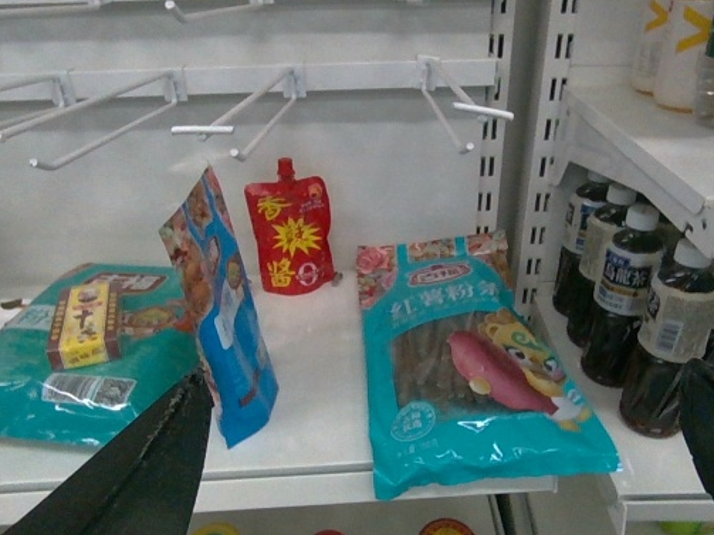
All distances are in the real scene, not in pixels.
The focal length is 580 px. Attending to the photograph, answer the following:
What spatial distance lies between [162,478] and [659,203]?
44.6 centimetres

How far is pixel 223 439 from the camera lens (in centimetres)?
53.1

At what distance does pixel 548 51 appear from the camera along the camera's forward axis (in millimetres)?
656

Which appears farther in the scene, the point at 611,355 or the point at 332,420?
the point at 611,355

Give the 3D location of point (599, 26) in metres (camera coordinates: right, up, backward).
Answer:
(0.278, 0.278, -0.641)

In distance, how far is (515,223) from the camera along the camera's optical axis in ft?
2.61

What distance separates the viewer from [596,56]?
657mm

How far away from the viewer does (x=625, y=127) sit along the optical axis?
51.7 centimetres

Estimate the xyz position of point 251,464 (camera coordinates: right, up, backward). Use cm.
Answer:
(-9.0, -17.1, -50.1)

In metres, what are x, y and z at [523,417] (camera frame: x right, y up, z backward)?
(0.141, -0.128, -0.479)

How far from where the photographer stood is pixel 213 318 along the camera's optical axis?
45.8cm

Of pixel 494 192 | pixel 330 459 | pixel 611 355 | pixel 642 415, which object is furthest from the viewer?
pixel 494 192

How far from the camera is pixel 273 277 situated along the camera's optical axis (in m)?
0.73

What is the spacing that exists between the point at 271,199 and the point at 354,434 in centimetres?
29.8

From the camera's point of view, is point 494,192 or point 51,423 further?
point 494,192

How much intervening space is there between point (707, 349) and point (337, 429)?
392 millimetres

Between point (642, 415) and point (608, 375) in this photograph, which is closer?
point (642, 415)

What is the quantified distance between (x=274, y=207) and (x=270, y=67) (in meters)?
0.16

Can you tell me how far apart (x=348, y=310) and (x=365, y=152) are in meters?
0.20

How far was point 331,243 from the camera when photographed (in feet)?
2.53

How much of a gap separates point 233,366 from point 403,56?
1.304ft

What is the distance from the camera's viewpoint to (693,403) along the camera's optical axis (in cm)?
9.4

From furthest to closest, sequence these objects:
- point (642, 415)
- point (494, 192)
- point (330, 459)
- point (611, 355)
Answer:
1. point (494, 192)
2. point (611, 355)
3. point (642, 415)
4. point (330, 459)
